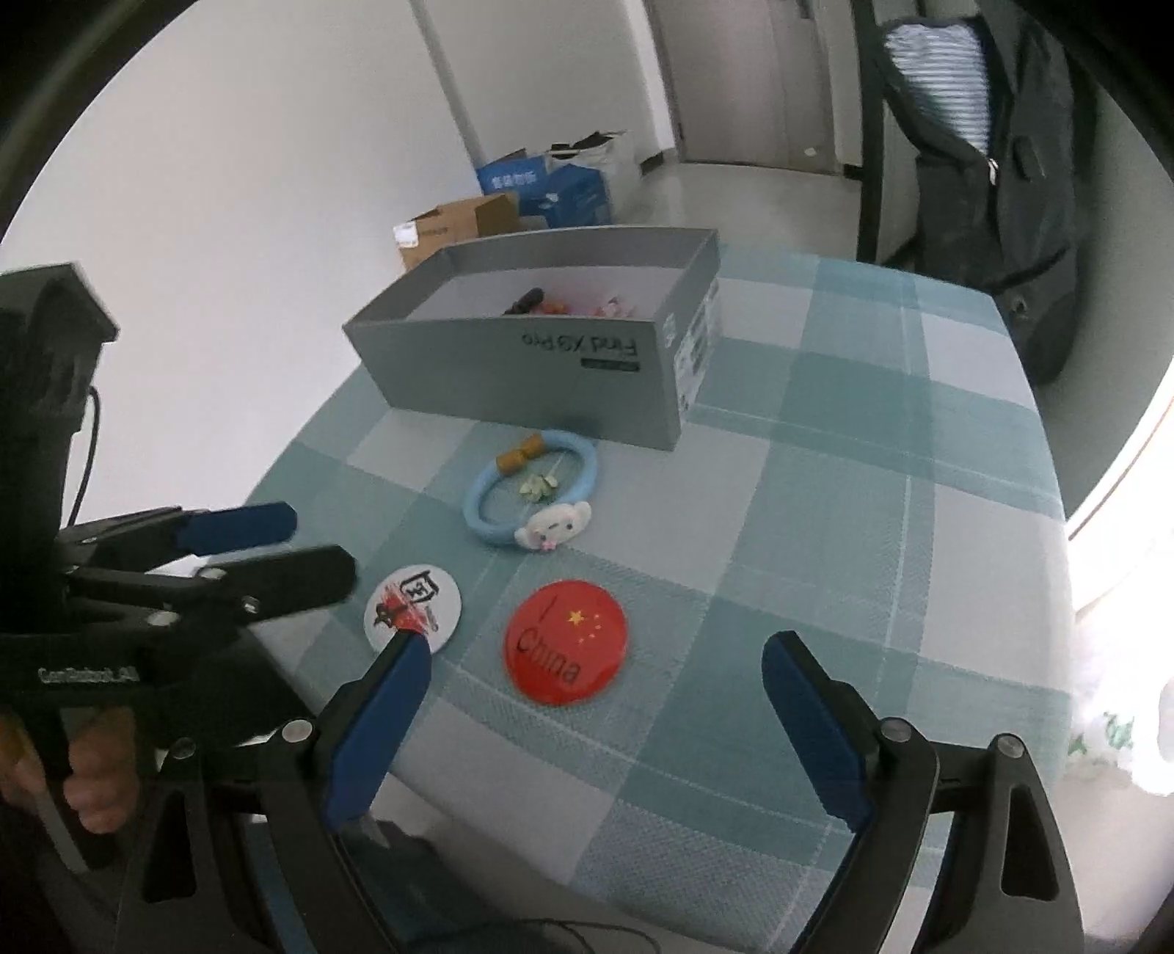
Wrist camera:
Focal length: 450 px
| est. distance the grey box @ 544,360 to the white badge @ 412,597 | 11cm |
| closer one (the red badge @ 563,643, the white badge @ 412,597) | the red badge |
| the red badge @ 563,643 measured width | 4cm |
